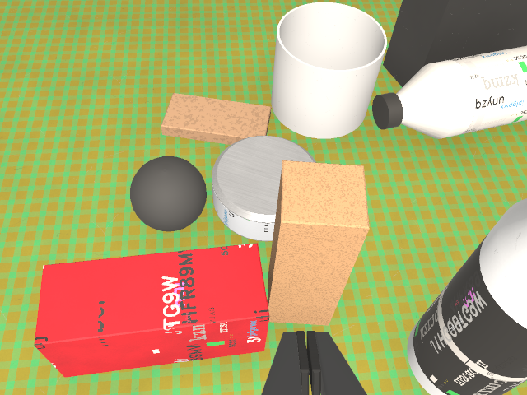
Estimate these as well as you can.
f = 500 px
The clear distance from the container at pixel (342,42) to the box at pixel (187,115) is 0.005 metres.
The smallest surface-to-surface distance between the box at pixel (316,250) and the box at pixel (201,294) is 0.005 metres.
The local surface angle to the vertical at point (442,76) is 60 degrees.
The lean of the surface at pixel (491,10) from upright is 0 degrees.
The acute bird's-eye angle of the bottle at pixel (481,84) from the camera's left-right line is 17 degrees.
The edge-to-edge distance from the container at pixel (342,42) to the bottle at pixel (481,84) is 0.005 metres.
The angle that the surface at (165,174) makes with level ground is 8 degrees.
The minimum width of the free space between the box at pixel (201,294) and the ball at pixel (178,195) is 0.041 metres.
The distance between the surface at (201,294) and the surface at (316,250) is 0.076 metres.
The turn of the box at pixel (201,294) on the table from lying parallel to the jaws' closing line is 8 degrees.
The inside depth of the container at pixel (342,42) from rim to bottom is 0.073 metres.
